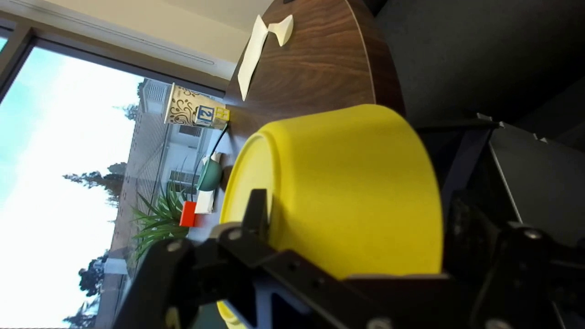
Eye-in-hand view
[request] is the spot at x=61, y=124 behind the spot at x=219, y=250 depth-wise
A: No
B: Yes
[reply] B: Yes
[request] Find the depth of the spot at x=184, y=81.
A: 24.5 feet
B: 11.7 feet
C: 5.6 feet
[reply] C: 5.6 feet
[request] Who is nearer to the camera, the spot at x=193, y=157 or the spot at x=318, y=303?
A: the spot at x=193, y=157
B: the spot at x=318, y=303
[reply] B: the spot at x=318, y=303
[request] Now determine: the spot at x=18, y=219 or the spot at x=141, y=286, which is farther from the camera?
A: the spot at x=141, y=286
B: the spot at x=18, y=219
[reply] B: the spot at x=18, y=219
